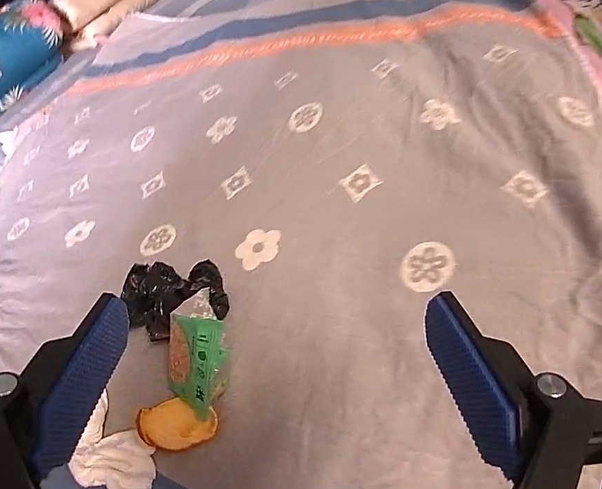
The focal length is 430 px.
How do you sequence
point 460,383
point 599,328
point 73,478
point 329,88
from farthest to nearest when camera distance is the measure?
1. point 329,88
2. point 73,478
3. point 599,328
4. point 460,383

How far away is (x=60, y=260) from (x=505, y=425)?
54.5 cm

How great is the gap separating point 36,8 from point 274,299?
152.3 cm

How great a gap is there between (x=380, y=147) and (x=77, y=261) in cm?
38.5

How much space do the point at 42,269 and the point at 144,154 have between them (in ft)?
0.743

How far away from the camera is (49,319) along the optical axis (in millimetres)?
422

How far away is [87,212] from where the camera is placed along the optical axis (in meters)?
0.546

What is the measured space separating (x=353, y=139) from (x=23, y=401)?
42.7 centimetres

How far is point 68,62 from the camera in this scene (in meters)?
1.375

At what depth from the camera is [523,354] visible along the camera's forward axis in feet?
0.835

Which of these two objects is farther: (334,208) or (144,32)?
(144,32)

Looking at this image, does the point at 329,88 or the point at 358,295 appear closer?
the point at 358,295

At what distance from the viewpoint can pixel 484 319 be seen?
283 millimetres

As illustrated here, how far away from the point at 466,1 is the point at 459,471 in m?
0.625

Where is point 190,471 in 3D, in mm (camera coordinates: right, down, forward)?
(-75, 166, 269)

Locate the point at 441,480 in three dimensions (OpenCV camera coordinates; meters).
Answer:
(0.085, 0.145, 0.221)

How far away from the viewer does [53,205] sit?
1.934 feet

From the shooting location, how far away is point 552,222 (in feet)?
1.018

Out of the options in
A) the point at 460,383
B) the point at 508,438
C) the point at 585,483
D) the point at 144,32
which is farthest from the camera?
the point at 144,32

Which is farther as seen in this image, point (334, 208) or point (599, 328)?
point (334, 208)

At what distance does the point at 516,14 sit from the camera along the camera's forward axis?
0.488 metres

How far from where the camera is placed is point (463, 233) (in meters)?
0.338

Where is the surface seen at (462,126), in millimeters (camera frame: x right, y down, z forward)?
(169, -118, 408)
